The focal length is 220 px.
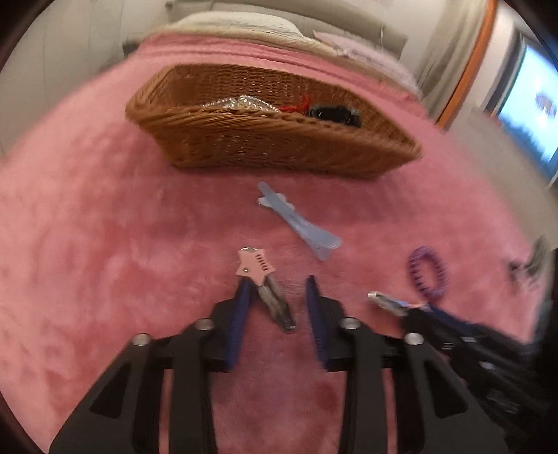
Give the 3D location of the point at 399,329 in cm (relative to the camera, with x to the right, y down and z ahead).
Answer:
(8.3, 6.8, 12.1)

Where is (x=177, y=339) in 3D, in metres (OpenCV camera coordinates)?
(-0.038, 0.040, 0.066)

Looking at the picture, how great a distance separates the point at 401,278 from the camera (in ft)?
0.488

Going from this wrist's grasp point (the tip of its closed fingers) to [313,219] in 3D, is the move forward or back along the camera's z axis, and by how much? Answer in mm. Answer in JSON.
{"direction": "forward", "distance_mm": 31}

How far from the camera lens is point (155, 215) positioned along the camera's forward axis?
0.128m

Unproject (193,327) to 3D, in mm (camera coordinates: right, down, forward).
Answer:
(-34, 38, 74)

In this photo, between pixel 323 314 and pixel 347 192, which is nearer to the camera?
pixel 323 314

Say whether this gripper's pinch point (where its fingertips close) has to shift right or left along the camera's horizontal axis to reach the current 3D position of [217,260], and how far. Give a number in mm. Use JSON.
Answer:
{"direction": "left", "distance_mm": 36}

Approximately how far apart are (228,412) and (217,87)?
312mm

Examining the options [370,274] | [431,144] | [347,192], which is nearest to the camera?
[370,274]

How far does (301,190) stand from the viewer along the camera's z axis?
0.178m

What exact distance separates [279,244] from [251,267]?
2.7cm

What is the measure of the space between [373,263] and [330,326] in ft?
0.290

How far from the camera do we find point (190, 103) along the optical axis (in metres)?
0.219

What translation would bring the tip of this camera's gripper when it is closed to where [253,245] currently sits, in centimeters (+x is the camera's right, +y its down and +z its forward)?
(-1.6, -2.6, 0.4)

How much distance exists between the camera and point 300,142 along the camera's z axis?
146 millimetres

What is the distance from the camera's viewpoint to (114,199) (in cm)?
12.5

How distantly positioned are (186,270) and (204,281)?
13 mm

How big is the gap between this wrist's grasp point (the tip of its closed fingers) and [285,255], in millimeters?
21

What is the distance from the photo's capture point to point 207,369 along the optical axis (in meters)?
0.061

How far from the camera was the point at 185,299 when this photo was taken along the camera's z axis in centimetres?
10.3

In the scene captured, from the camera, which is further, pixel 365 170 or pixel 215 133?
pixel 365 170

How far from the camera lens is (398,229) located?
0.184 metres

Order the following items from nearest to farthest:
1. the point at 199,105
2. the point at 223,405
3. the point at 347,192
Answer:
the point at 223,405
the point at 347,192
the point at 199,105

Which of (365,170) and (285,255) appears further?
(365,170)

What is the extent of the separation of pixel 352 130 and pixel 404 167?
0.643ft

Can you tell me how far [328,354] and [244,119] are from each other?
12.4 centimetres
